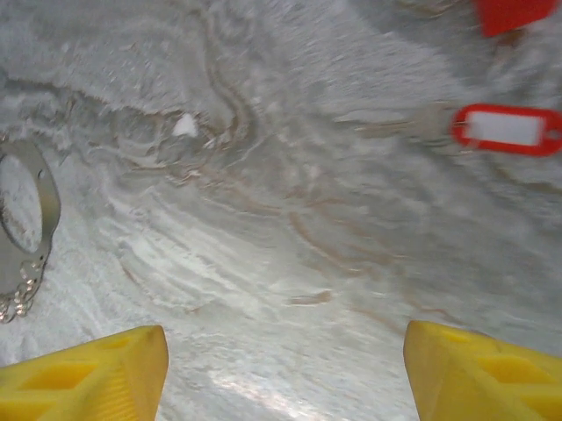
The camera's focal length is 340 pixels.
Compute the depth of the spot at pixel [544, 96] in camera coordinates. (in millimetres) 159 millimetres.
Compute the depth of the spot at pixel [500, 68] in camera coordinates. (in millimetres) 168 millimetres.
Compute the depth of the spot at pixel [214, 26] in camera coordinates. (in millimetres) 247 millimetres.
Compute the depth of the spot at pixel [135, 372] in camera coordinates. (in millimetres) 77 millimetres.
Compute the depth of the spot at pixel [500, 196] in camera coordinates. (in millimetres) 160 millimetres.
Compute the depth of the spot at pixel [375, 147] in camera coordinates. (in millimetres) 187 millimetres.
